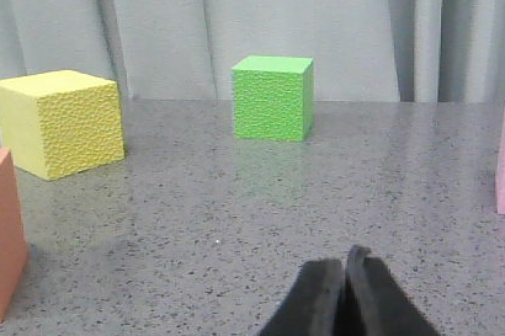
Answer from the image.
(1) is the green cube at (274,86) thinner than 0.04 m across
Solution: Nope.
